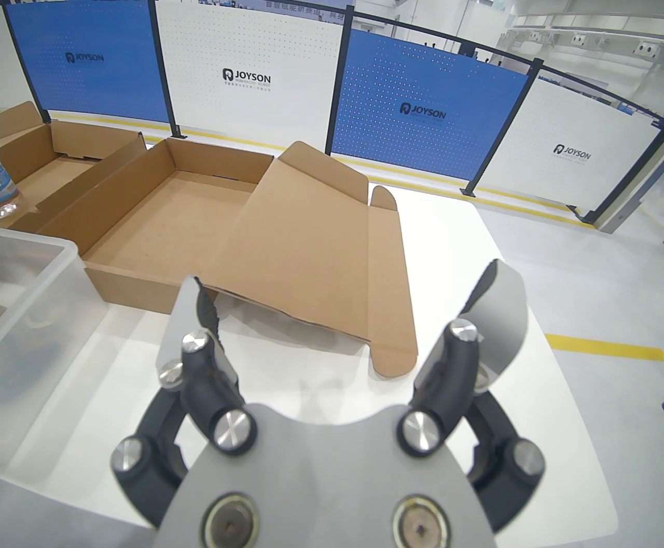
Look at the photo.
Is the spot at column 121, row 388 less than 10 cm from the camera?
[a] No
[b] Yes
a

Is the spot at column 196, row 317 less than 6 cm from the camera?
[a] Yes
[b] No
b

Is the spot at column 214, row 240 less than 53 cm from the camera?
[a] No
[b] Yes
b

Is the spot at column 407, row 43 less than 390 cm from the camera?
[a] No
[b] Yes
b

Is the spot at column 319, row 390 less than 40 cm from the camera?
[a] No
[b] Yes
b

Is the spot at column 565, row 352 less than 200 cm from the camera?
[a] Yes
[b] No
a

